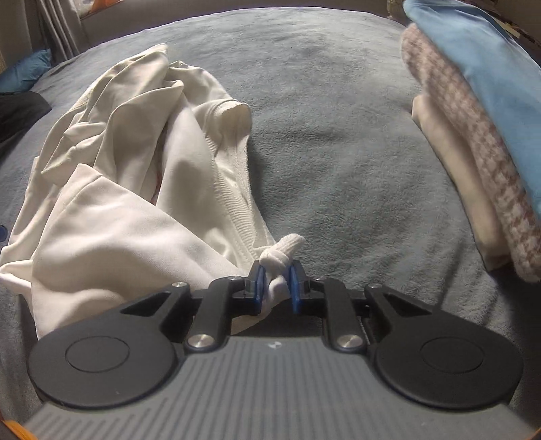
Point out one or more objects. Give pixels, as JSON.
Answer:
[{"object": "curtain", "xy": [56, 26]}, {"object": "dark cloth", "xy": [17, 114]}, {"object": "blue pillow", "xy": [26, 69]}]

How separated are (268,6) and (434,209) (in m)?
1.46

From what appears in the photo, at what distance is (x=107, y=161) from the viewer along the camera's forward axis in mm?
167

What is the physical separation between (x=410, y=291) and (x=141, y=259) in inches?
6.95

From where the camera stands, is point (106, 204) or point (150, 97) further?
point (150, 97)

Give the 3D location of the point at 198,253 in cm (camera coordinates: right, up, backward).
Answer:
(-4.0, -2.1, -12.5)

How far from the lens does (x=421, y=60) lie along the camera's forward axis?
0.20 m

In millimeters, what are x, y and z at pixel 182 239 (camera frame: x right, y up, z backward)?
(-48, -14, -122)

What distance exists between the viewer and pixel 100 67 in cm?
43.3

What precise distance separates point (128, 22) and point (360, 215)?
177.7 centimetres

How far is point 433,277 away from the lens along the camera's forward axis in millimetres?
165

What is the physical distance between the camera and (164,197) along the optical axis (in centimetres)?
15.4

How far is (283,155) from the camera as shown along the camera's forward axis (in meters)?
0.24

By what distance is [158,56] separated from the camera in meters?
0.24

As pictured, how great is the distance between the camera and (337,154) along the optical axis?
234 millimetres

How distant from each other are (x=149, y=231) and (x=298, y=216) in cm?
11.7

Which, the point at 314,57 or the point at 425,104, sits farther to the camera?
the point at 314,57

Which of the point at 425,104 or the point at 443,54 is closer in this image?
the point at 443,54
